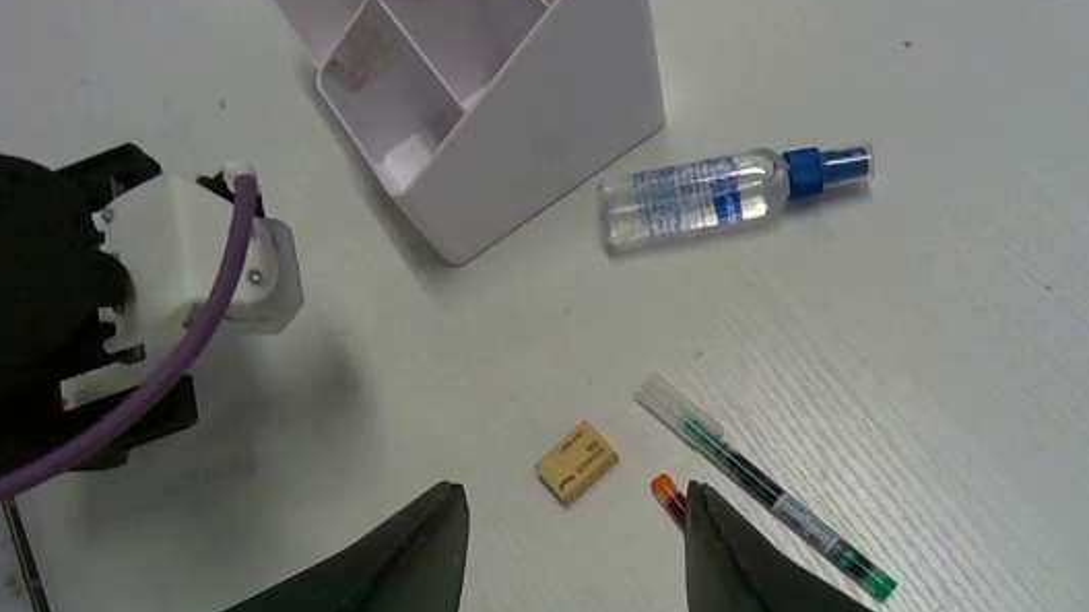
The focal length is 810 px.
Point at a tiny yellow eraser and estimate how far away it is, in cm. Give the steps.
Location: (582, 458)
Opposite edges: (550, 487), (603, 438)
Apparent size = sqrt((603 - 550)^2 + (487 - 438)^2) = 72 px
True size ≈ 3.3 cm
Depth = focal length * true size / apparent size = 810 * 3.3 / 72 = 37.1 cm
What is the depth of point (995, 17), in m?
0.414
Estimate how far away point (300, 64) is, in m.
0.506
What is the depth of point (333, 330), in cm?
43.2
